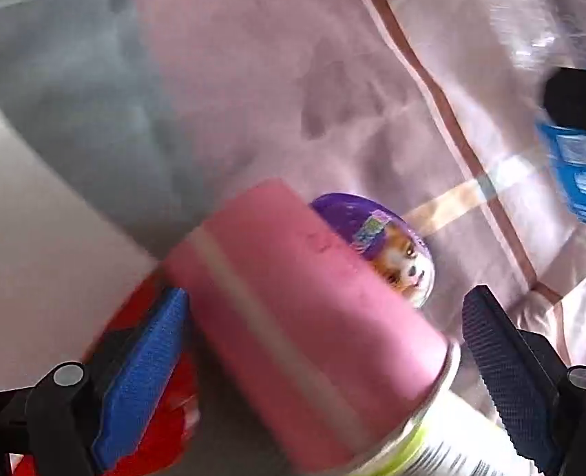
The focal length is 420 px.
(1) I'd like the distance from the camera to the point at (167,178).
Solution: 17.1 centimeters
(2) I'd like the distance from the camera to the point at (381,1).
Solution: 22.8 centimeters
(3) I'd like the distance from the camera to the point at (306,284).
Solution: 12.3 centimeters
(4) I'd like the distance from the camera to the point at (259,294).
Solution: 12.3 centimeters
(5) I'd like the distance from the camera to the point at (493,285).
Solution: 21.3 centimeters
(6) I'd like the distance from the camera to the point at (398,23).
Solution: 23.1 centimeters
